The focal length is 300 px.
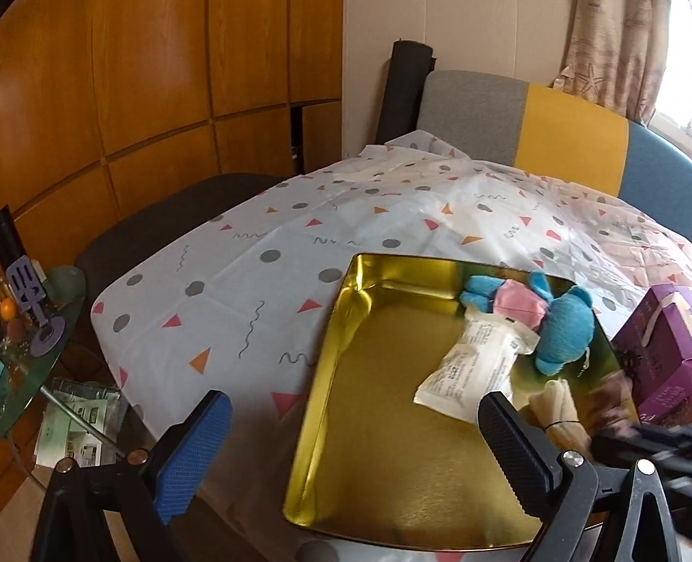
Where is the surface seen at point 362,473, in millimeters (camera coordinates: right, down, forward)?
(11, 142, 190)

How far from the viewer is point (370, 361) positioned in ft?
0.906

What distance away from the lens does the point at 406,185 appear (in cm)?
60.9

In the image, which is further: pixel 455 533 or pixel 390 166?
pixel 390 166

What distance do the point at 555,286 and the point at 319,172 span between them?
65.7 cm

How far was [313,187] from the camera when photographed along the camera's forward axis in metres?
0.668

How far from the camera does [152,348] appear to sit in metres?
0.291

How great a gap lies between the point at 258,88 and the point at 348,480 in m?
1.191

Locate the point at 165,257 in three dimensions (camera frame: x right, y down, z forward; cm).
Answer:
(-30.7, -4.4, 44.7)

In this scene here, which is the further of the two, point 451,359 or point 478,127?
point 478,127

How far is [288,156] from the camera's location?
3.957ft

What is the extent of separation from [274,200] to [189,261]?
0.252 meters

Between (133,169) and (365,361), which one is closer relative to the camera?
(365,361)

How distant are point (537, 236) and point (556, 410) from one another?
38.6 centimetres

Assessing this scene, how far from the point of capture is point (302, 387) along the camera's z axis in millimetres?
255

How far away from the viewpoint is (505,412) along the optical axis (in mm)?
86

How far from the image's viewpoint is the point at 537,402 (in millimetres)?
206

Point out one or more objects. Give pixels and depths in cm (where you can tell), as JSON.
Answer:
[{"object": "glass side table", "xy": [8, 354]}, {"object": "gold tin tray", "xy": [337, 354]}, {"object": "white sealed packet", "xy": [475, 374], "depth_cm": 22.2}, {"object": "purple tissue box", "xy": [666, 349]}]
